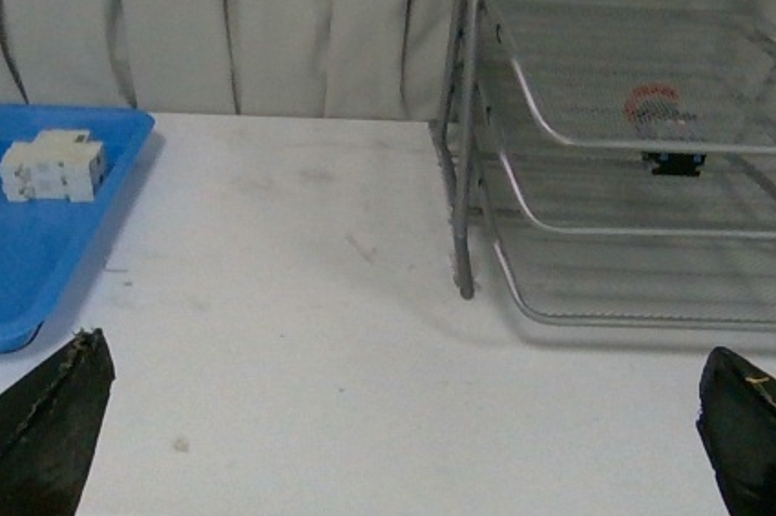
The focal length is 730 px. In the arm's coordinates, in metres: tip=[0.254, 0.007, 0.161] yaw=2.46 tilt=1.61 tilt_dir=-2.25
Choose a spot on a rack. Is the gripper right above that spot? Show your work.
Rack: at (475, 68)
Spot straight below the gripper: below the image
Error right in the image ~ 0.102 m
Error up in the image ~ 0.422 m
Image right, in the arm's axes = (cos(yaw), sin(yaw)) = (cos(2.46), sin(2.46)) = (-0.777, 0.630)
Image up, in the arm's axes = (-sin(yaw), cos(yaw)) = (-0.630, -0.777)
Move = error right * image right + error up * image up = 0.102 * (-0.777, 0.630) + 0.422 * (-0.630, -0.777) = (-0.345, -0.264) m
New position = tip + move = (0.254, 0.007) + (-0.345, -0.264) = (-0.091, -0.257) m
Distance to move = sqrt((-0.345)**2 + (-0.264)**2) = 0.434 m
Lined up (within 0.02 m)? 0.434 >= 0.02, so no
